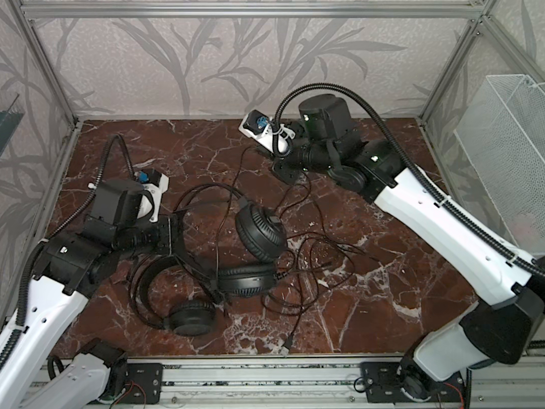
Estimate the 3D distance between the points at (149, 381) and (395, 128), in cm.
99.9
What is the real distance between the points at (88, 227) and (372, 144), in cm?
42.0
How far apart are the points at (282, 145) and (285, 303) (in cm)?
42.8
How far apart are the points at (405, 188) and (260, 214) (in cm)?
22.7
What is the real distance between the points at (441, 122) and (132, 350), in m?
1.115
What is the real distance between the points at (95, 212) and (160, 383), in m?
0.443
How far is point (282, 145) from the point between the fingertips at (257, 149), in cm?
11.2
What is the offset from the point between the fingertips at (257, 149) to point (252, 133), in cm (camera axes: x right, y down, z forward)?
-1.6, -2.6, -11.4
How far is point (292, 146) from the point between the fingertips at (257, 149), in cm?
12.1
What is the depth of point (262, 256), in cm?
59.5
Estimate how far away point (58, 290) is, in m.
0.451
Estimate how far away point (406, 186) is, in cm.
48.4
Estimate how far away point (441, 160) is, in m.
1.186
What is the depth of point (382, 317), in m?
0.838
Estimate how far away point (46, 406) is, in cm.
51.6
